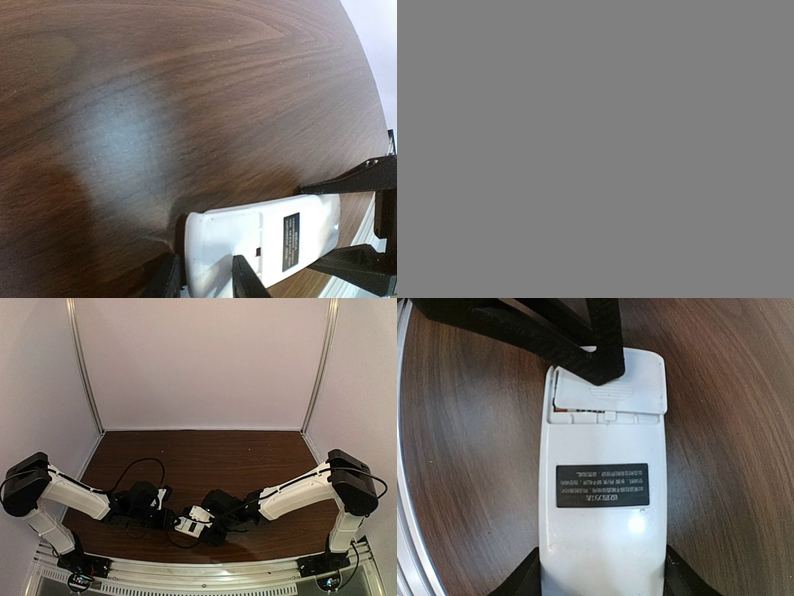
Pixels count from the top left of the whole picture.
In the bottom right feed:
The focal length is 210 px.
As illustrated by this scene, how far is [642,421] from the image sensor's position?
0.281 feet

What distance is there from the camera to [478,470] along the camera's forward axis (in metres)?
0.102

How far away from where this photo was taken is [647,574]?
7.6 centimetres

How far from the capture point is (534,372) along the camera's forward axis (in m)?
0.109

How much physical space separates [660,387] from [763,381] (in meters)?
0.090

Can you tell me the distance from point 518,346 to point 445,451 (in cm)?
8.3

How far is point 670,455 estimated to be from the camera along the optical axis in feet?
0.334

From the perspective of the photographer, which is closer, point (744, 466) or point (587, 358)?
point (587, 358)

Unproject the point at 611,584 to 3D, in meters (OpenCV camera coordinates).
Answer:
(0.005, 0.059, 0.076)

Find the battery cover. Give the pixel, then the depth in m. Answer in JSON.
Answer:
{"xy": [611, 391], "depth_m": 0.087}

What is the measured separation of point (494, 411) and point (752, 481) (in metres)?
0.154

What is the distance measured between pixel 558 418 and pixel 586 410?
1.2cm

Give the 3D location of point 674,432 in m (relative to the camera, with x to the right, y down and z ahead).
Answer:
(0.039, -0.007, 0.104)

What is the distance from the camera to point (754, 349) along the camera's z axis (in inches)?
4.41

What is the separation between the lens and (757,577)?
0.090m

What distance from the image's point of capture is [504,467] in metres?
0.102

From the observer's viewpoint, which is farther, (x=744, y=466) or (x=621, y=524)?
(x=744, y=466)

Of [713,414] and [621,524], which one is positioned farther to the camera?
[713,414]
